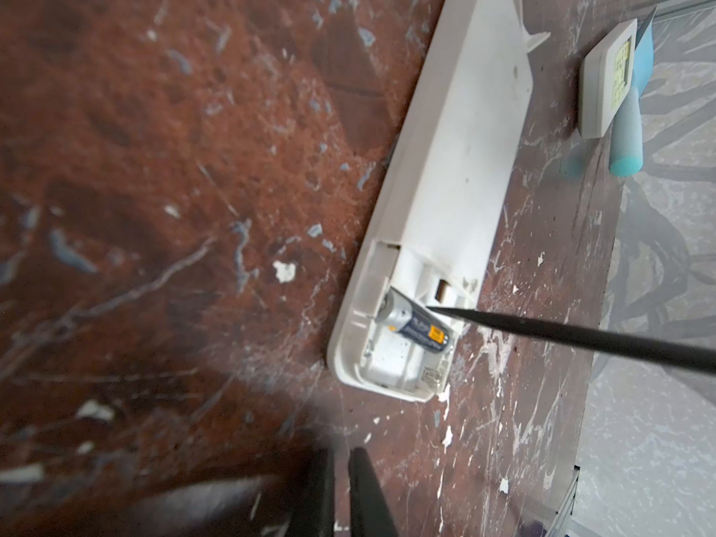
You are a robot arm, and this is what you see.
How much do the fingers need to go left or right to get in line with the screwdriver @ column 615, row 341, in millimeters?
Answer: 56 mm right.
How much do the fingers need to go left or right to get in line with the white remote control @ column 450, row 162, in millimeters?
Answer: 33 mm right.
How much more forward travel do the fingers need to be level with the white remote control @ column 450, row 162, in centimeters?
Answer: The white remote control @ column 450, row 162: 3.9 cm.
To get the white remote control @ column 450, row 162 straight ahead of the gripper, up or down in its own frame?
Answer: Shift up.
